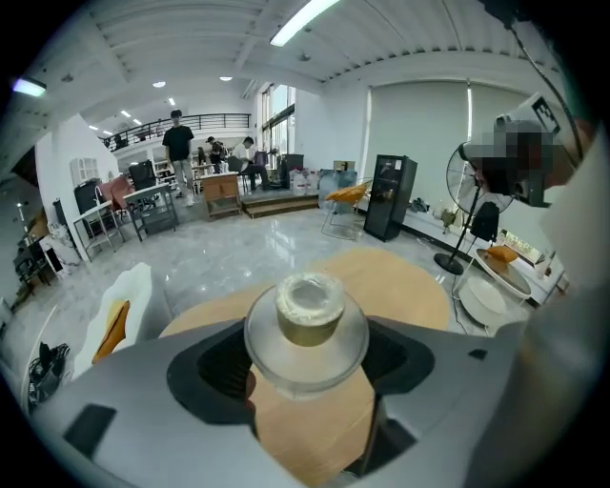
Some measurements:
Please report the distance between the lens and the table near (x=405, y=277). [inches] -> ~20.7 in
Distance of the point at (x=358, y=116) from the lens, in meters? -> ~2.191 m
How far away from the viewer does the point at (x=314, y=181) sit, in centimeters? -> ~341.1 cm
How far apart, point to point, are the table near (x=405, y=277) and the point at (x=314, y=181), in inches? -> ~131.3 in
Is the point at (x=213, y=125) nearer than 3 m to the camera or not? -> No
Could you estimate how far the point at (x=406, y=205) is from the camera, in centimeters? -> ~174.5 cm
